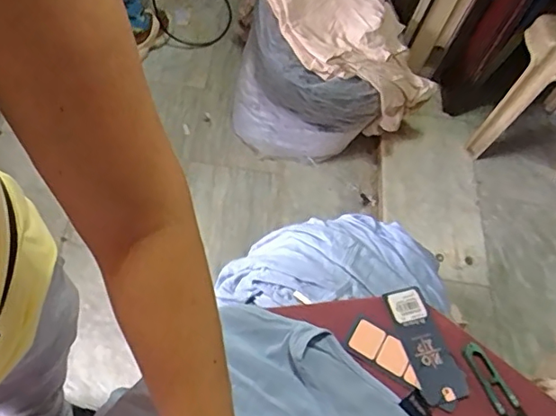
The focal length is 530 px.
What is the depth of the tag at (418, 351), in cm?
55.0
